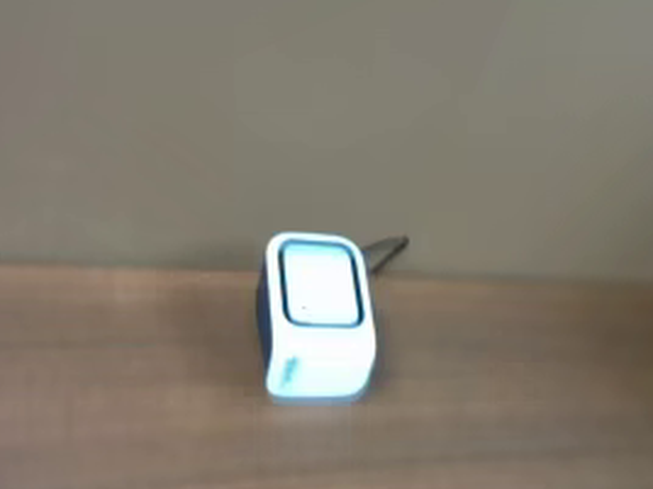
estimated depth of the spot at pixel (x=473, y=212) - 32 inches
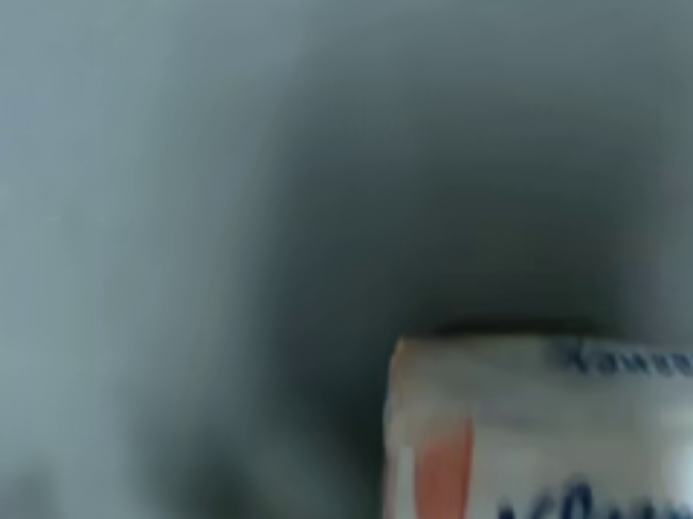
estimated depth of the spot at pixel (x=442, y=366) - 4 inches
